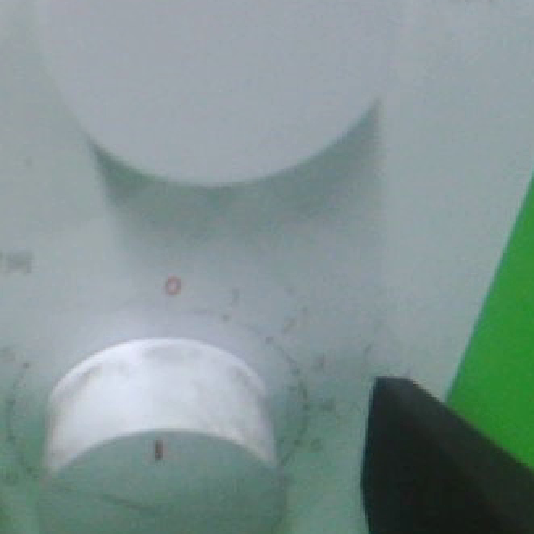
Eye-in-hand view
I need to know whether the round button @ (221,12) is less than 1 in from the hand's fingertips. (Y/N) N
